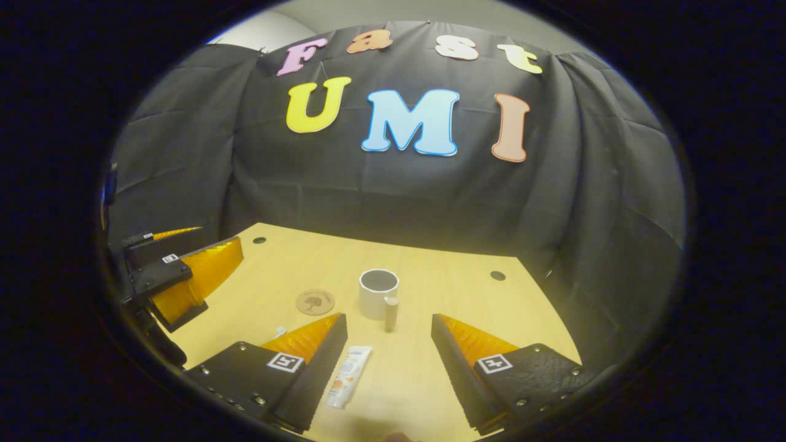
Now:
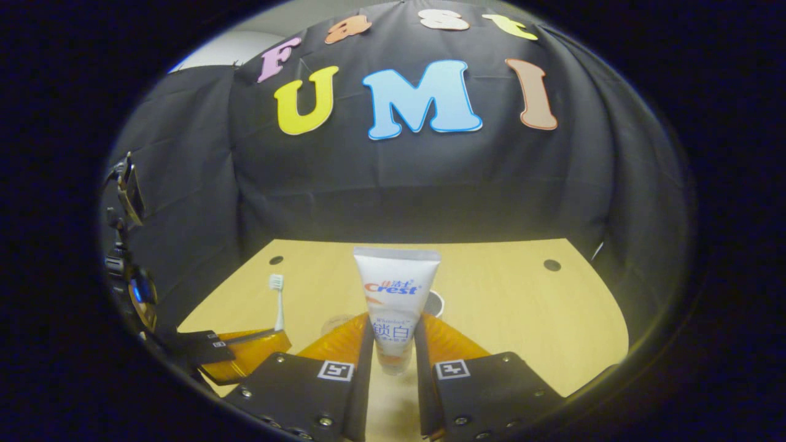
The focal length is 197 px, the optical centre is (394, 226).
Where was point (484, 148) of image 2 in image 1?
[454, 171]
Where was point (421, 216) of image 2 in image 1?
[391, 221]
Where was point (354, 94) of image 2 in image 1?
[357, 107]
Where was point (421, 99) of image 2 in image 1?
[412, 122]
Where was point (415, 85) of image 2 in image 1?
[410, 108]
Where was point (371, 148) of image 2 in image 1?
[361, 157]
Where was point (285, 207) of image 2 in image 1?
[273, 196]
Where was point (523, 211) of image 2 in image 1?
[480, 228]
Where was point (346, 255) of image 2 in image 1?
[322, 245]
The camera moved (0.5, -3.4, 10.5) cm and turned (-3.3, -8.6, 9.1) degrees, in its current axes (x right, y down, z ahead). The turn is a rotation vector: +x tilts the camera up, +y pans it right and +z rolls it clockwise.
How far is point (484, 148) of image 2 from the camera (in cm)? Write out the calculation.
In image 1: (454, 171)
Lens distortion: too large to triangulate
Estimated depth ≈ 48.9 cm
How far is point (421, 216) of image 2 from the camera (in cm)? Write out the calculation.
In image 1: (391, 221)
Lens distortion: small
Without the rotation = (391, 221) rotated by (3.3, 8.6, -9.1) degrees = (419, 208)
Disparity in y = 208 − 216 = -8 px, too small to triangulate
Estimated depth ≈ 63.2 cm
